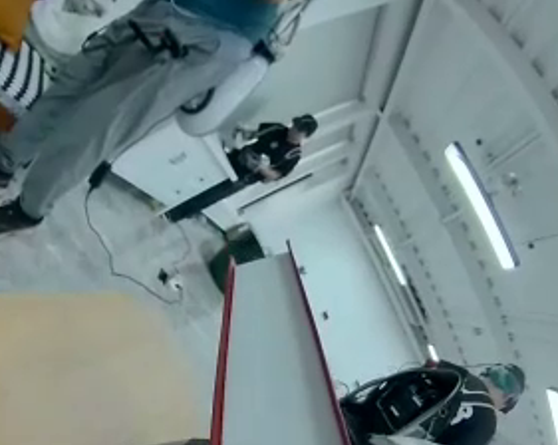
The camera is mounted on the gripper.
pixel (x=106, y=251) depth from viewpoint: 1.69 meters.
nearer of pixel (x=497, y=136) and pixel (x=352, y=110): Pixel (x=497, y=136).
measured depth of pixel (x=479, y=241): 3.19 meters.
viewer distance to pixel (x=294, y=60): 2.80 meters.
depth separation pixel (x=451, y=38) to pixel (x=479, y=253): 1.06 meters.
